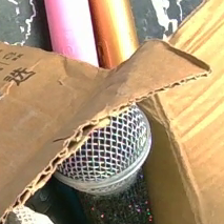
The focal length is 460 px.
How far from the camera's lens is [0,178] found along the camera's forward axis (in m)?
0.14

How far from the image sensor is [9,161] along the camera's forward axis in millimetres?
147

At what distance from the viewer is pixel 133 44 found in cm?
39.5

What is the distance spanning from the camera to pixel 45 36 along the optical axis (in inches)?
14.92

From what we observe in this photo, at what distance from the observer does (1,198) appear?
0.13 meters

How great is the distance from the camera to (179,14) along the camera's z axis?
1.507 feet

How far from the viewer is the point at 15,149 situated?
0.15m

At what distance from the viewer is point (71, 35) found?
1.180 ft

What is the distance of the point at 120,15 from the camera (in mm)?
382
